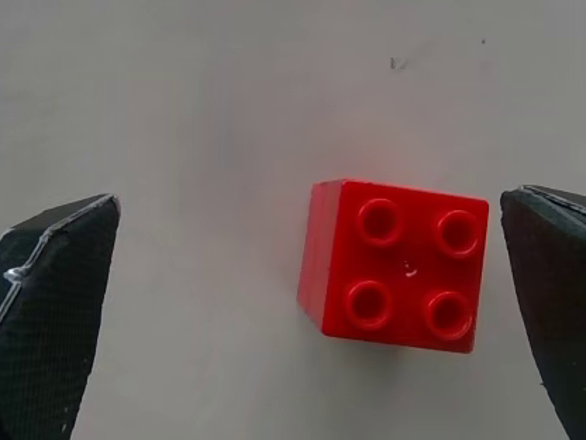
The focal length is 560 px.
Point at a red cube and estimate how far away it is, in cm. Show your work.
Pixel: (393, 263)
Endpoints: (382, 343), (402, 188)
Apparent span = sqrt((402 - 382)^2 + (343 - 188)^2) = 156 px
Physical span ≈ 3.0 cm
Distance = focal length * physical span / apparent span = 560 * 3.0 / 156 = 10.8 cm
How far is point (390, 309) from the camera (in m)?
0.105
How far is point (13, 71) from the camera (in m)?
0.132
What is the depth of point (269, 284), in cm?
13.2
